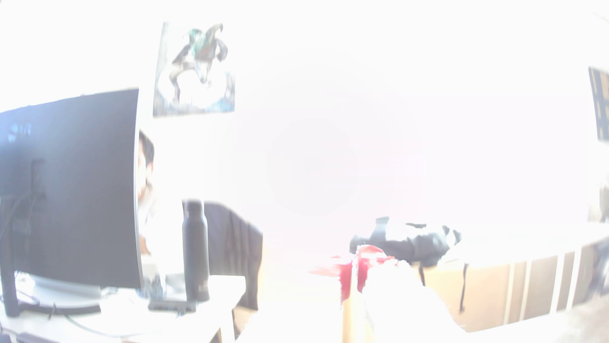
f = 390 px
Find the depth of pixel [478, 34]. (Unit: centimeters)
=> 143.8 cm
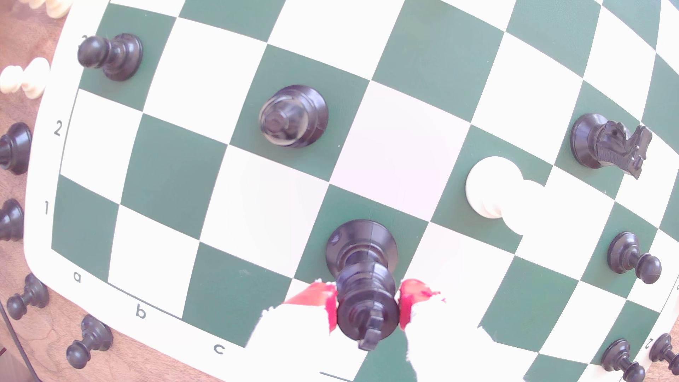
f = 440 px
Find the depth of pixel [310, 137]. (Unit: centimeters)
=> 12.5 cm
